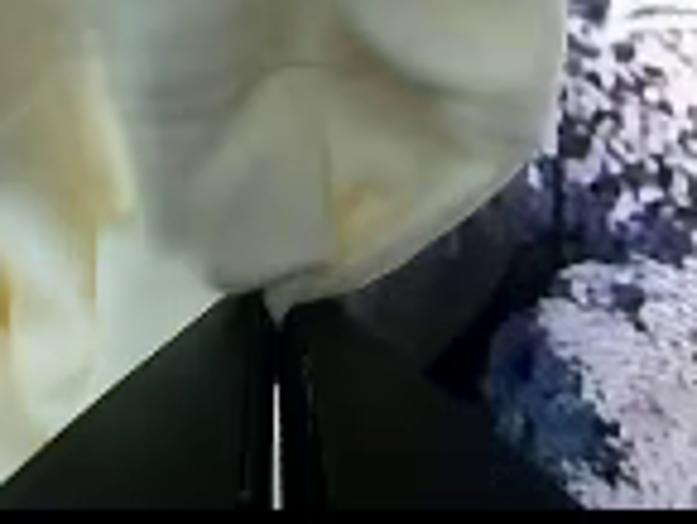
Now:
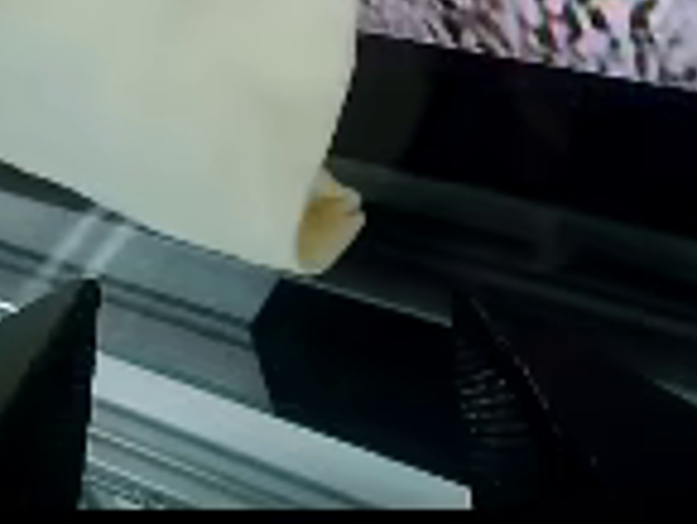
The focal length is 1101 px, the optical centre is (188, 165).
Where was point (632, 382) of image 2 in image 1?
on the gripper
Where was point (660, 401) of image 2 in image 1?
on the gripper
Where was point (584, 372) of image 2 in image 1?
on the gripper
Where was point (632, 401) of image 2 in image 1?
on the gripper
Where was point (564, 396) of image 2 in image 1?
on the gripper
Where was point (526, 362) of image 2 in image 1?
on the gripper
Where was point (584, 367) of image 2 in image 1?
on the gripper
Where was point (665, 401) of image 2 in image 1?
on the gripper
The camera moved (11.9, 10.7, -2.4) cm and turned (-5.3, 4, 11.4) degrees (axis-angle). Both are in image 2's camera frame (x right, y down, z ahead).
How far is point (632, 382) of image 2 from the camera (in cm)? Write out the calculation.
Match in image 1: it moves with the camera, so can't triangulate
Depth ≈ 13.5 cm
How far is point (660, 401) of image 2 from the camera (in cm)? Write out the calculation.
Match in image 1: it moves with the camera, so can't triangulate
Depth ≈ 12.9 cm
